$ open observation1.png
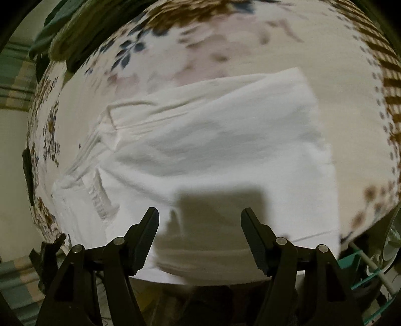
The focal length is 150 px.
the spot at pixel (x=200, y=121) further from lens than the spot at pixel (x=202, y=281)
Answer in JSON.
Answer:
{"answer": false}
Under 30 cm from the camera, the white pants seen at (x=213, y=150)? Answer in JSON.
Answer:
{"answer": true}
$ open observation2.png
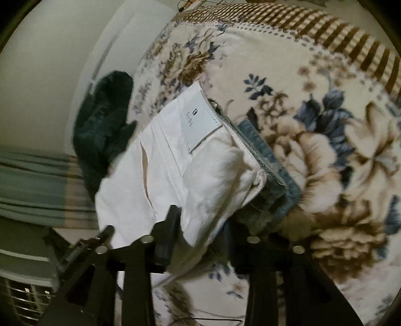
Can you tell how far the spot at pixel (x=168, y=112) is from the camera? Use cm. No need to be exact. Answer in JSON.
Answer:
{"answer_cm": 20}
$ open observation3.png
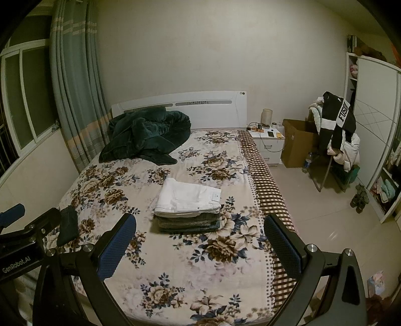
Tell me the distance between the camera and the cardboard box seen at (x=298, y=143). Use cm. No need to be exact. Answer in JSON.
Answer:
{"answer_cm": 170}
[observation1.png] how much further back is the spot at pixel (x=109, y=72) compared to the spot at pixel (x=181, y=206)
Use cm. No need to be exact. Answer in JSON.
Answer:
{"answer_cm": 3}
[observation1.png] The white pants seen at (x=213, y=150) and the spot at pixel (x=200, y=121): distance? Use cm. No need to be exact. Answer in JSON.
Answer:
{"answer_cm": 3}
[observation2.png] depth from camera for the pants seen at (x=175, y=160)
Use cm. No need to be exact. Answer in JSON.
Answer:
{"answer_cm": 16}
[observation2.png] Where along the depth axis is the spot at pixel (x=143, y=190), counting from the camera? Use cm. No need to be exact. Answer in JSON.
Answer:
{"answer_cm": 19}
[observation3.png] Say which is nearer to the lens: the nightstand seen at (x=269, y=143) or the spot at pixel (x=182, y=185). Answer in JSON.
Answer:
{"answer": "spot at pixel (x=182, y=185)"}
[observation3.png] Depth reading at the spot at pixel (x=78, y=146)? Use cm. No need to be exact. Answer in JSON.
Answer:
{"answer_cm": 133}
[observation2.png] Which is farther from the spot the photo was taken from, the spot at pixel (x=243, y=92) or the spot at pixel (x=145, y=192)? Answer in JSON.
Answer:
{"answer": "spot at pixel (x=243, y=92)"}
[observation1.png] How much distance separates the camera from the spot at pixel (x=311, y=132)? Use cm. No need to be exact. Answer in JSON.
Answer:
{"answer_cm": 12}
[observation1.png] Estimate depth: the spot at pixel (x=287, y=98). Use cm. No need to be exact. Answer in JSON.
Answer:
{"answer_cm": 11}
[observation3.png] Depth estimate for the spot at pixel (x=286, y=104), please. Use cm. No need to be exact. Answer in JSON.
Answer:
{"answer_cm": 179}
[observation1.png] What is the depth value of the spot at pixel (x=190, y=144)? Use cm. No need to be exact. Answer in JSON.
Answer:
{"answer_cm": 15}
